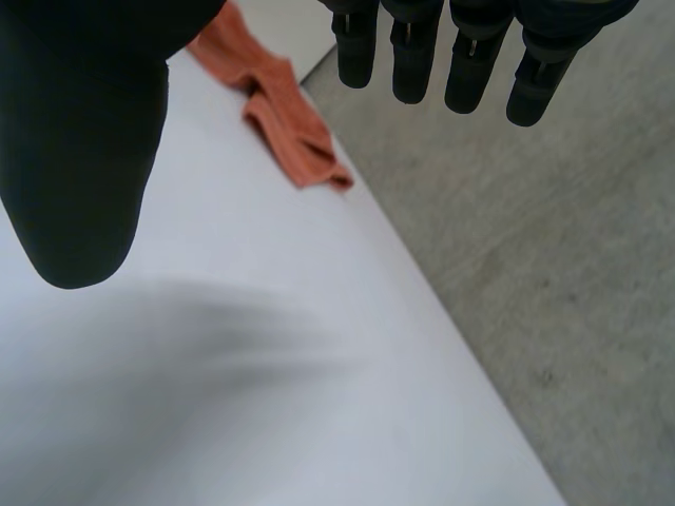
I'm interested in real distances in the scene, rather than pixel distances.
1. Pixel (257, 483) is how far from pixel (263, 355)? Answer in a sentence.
A string stretched from pixel (263, 355) to pixel (257, 483) would measure 8.1 cm.
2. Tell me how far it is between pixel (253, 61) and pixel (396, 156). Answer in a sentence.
The distance separating pixel (253, 61) and pixel (396, 156) is roughly 30.7 cm.
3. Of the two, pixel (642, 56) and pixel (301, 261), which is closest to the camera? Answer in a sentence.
Comparing pixel (642, 56) and pixel (301, 261), the smaller distance from the camera belongs to pixel (301, 261).
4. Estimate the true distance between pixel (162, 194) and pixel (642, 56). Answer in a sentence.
The real-world distance between pixel (162, 194) and pixel (642, 56) is approximately 68.0 cm.
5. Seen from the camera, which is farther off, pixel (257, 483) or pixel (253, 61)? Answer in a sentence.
When pixel (257, 483) and pixel (253, 61) are compared by camera distance, the farther is pixel (253, 61).
